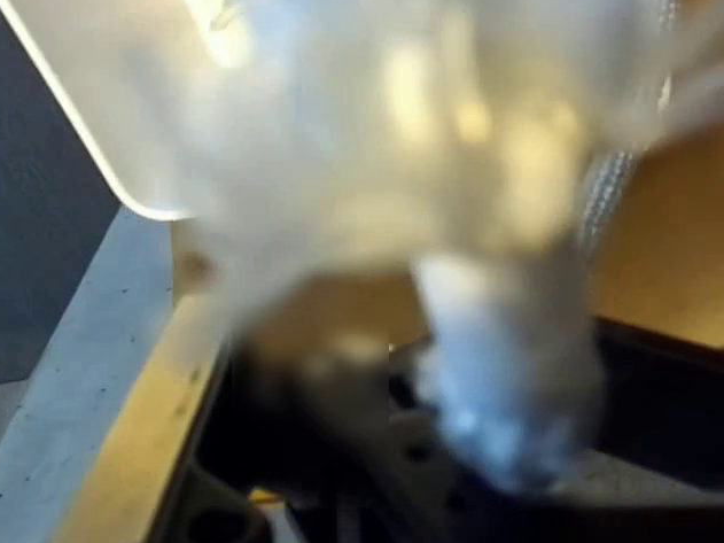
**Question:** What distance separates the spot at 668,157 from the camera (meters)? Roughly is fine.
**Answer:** 0.44 meters.

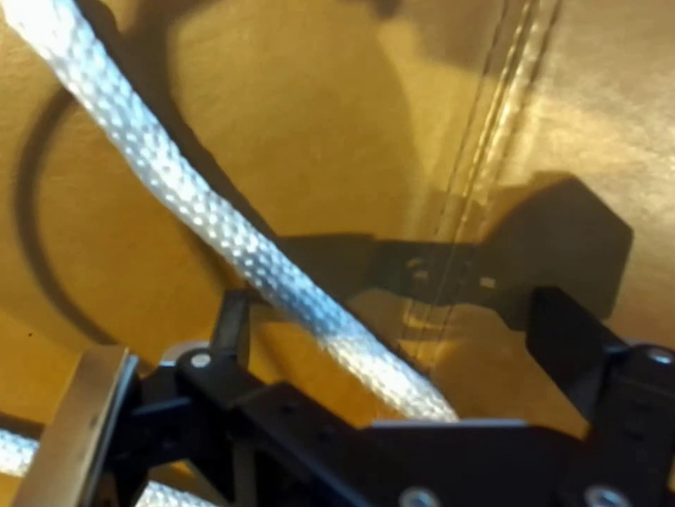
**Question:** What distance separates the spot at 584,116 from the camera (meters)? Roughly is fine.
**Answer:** 0.14 meters.

